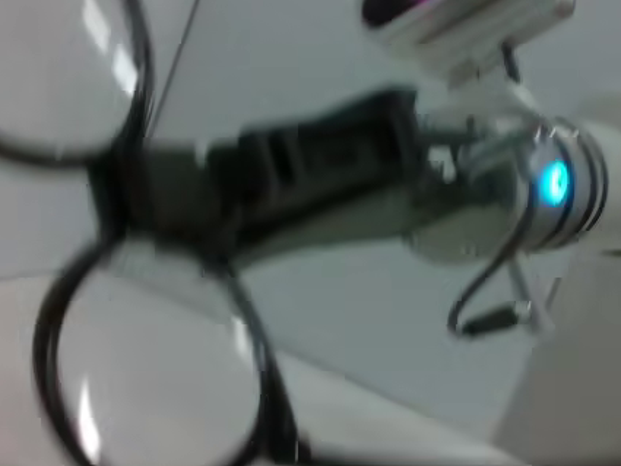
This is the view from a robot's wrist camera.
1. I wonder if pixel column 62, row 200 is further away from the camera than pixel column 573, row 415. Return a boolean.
False
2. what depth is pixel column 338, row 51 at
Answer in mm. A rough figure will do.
754
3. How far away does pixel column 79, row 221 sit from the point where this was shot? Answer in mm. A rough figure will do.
761
